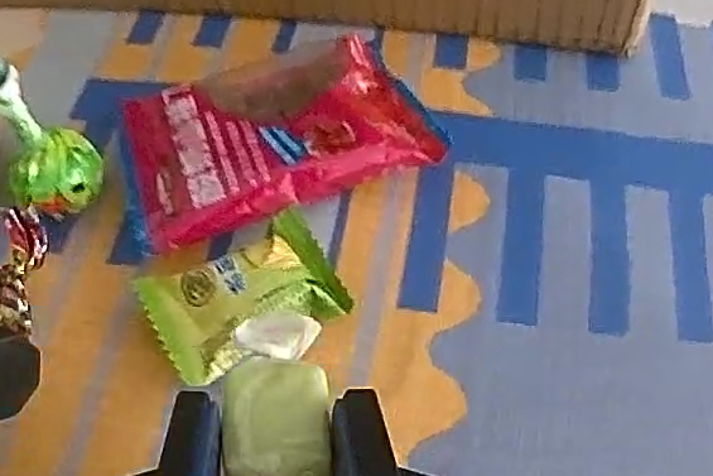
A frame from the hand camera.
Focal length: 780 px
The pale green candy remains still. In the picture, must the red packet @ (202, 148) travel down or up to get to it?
down

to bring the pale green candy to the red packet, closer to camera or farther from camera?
farther

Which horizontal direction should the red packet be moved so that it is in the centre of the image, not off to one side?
right

